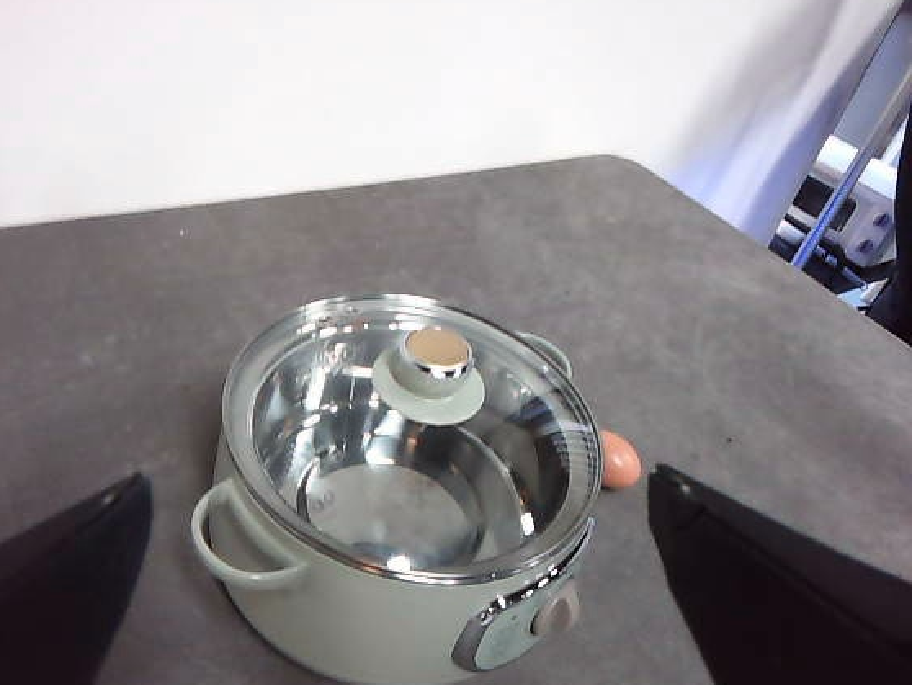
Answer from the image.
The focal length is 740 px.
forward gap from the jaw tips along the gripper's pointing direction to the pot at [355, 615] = 8.1 inches
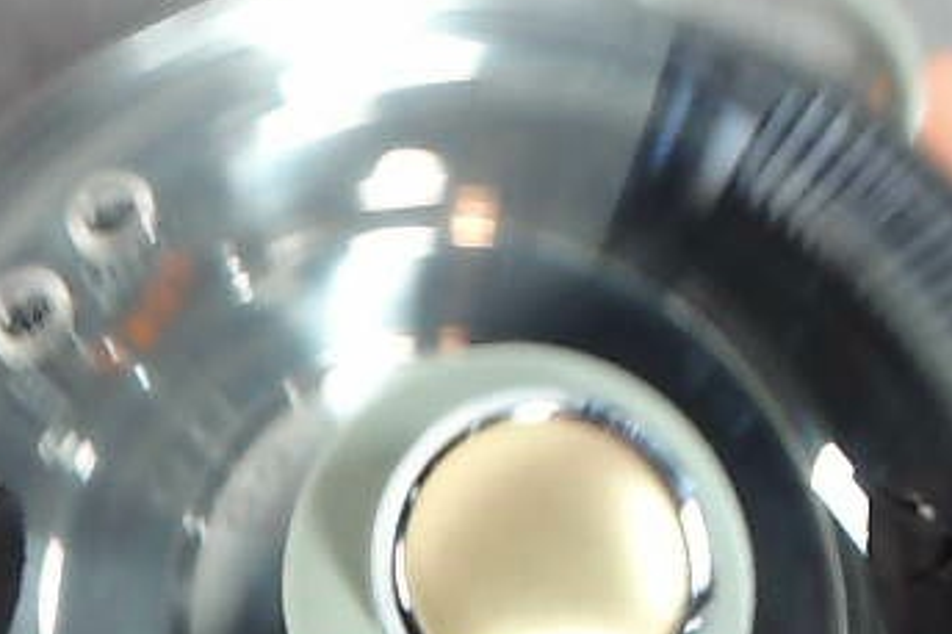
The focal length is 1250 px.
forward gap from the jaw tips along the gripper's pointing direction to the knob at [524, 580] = 1.2 inches
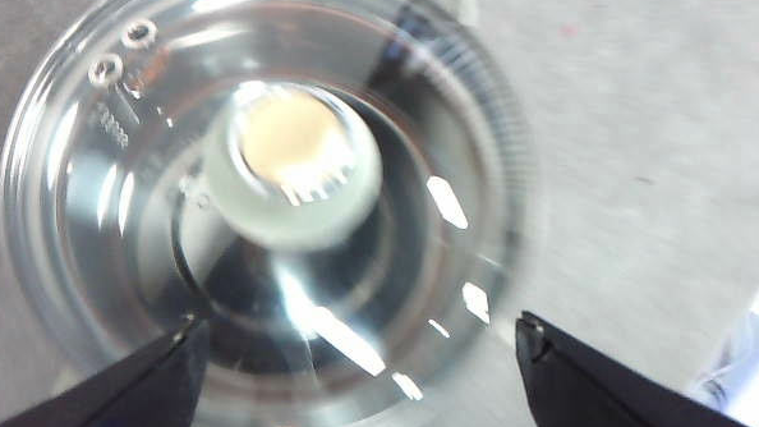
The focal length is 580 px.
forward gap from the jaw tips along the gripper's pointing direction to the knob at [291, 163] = 3.8 inches
